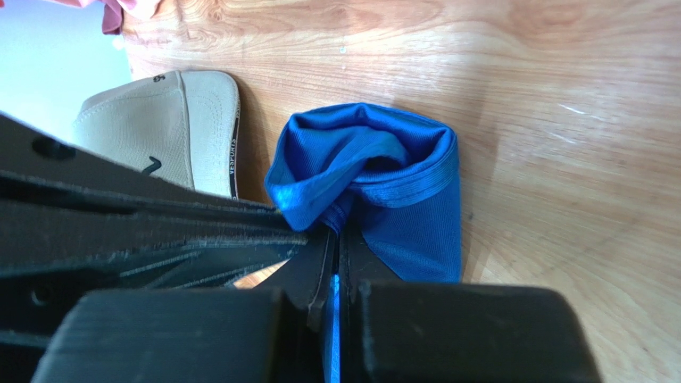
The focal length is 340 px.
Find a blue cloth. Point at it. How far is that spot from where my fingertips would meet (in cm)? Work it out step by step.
Where the fingertips would meet: at (334, 229), depth ≈ 14.9 cm
Blue cloth: at (365, 168), depth ≈ 11.4 cm
Ahead = object depth − fingertip depth = 11.4 − 14.9 = -3.5 cm
Right of the fingertips ≈ 1.0 cm
Down from the fingertips ≈ -2.4 cm
Total distance = √(ahead² + right² + down²) = √((-3.5)² + 1.0² + (-2.4)²) = 4.4 cm
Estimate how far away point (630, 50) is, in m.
0.078
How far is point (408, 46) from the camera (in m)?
0.126
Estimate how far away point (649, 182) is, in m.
0.081
